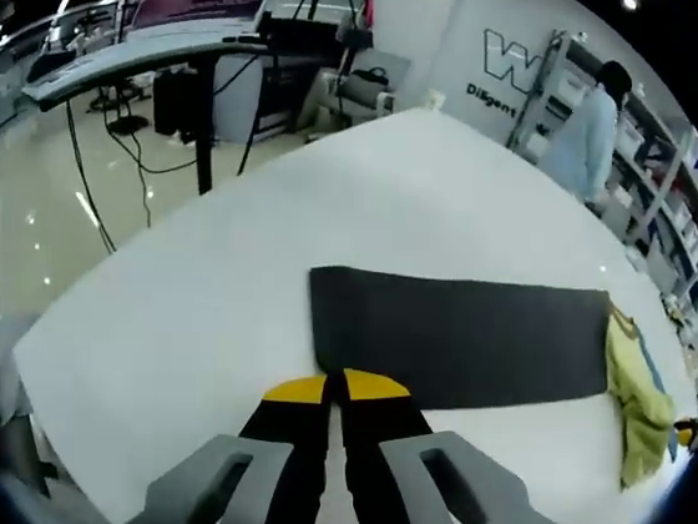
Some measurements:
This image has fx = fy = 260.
Q1. What's the camera's distance to the spot at (170, 368), in cm?
A1. 11 cm.

Q2. I want the depth gap: how far behind the spot at (372, 344) is the spot at (313, 176), in cm?
A2. 12 cm.

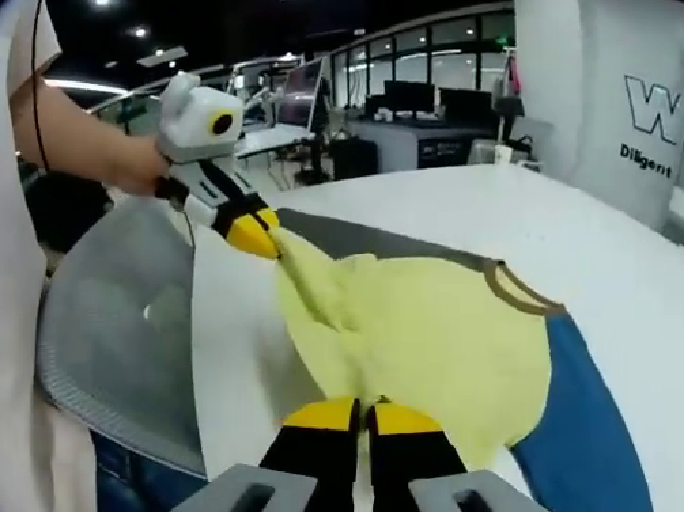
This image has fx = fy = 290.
Q3. What's the camera's distance to the spot at (143, 236), in cm?
A3. 38 cm.

Q4. I want the depth gap: how far behind the spot at (505, 94) is the spot at (448, 90), in cm?
A4. 118 cm.

